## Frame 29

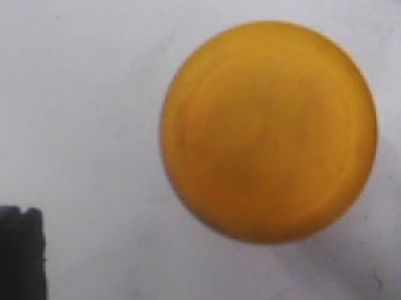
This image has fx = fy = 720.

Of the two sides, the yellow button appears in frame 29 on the right.
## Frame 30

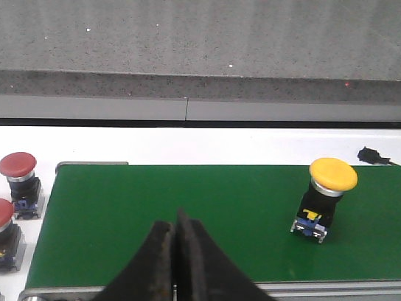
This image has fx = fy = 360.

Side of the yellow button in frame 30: right.
